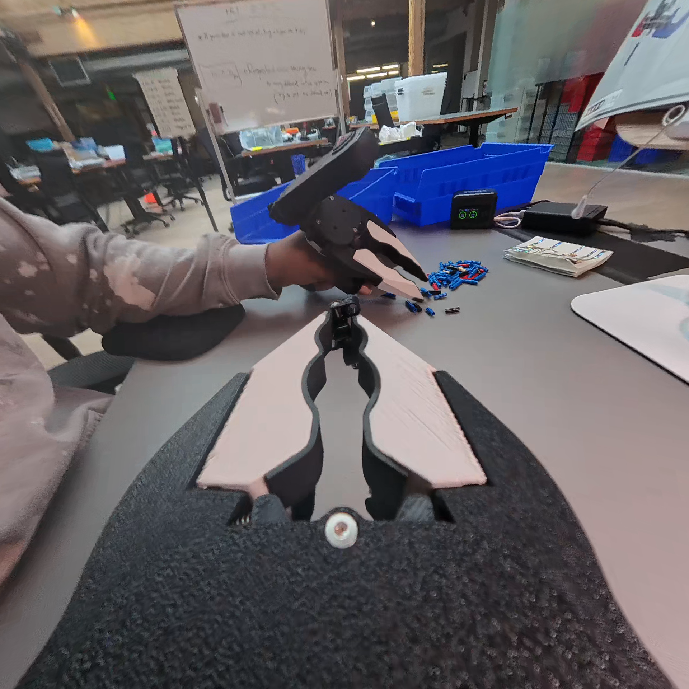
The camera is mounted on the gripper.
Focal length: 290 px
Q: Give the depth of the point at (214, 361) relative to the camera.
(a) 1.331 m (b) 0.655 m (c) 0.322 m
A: (c) 0.322 m
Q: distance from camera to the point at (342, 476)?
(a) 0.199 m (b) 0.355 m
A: (a) 0.199 m
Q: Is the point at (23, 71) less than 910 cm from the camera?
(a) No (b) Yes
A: (b) Yes
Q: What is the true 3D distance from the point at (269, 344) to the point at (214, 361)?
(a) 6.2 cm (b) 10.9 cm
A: (a) 6.2 cm
